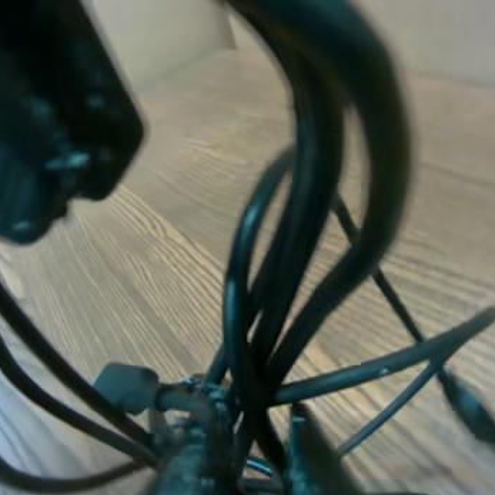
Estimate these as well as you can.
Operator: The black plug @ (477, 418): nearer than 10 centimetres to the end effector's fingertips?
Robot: No
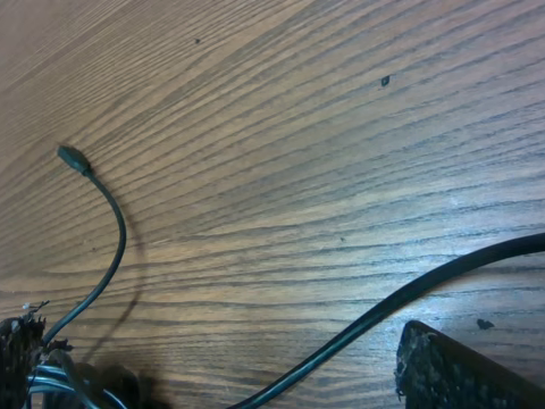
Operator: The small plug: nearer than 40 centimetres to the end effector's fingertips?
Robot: Yes
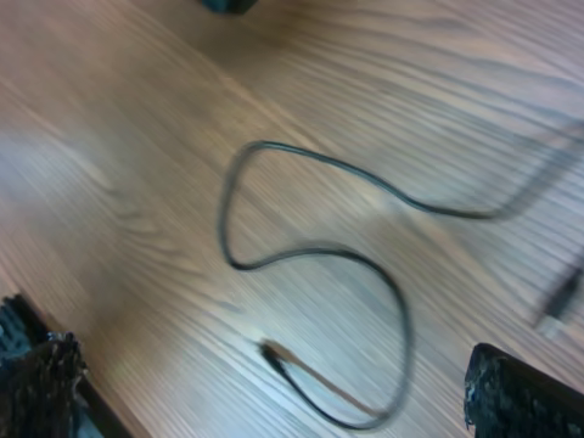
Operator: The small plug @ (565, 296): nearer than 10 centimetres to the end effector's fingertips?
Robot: No
